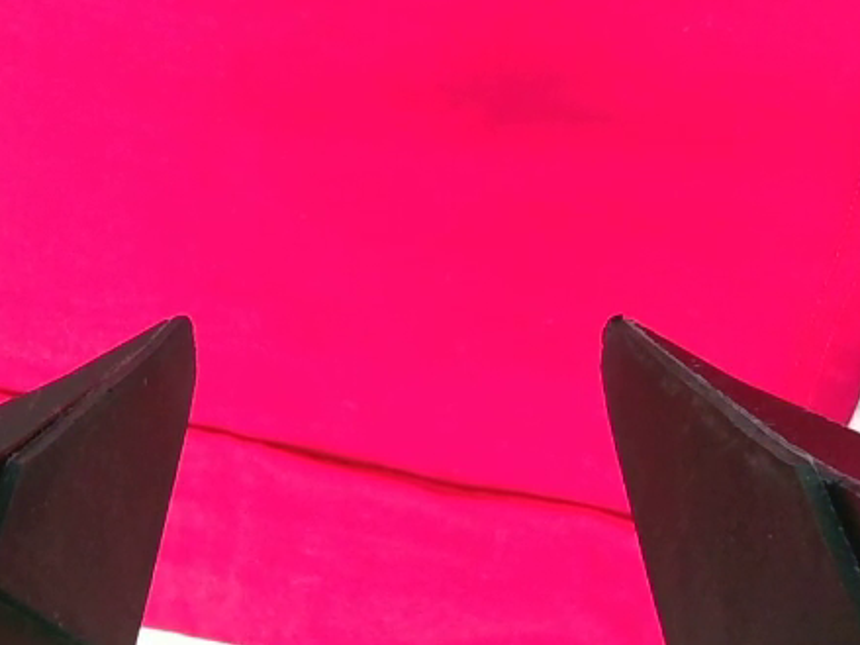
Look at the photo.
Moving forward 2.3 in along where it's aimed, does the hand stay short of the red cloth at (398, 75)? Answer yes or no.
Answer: yes
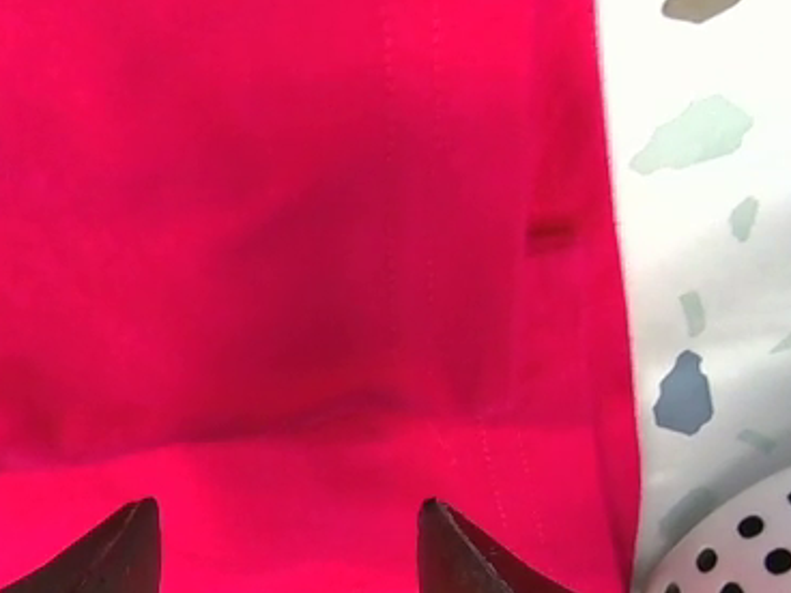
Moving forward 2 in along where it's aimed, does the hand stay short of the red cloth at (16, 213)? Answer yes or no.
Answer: no
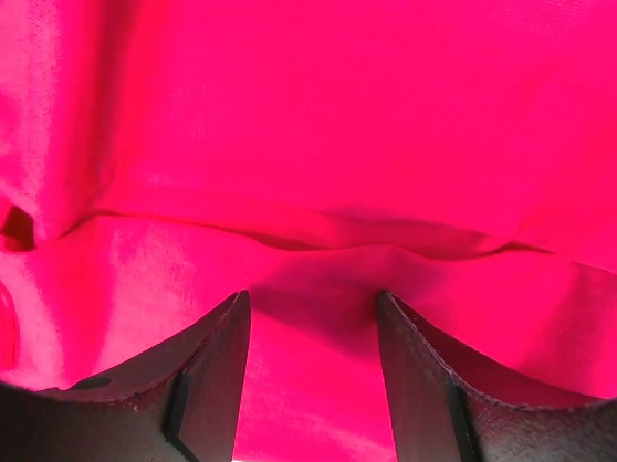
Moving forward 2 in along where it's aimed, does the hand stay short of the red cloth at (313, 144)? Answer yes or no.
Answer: no
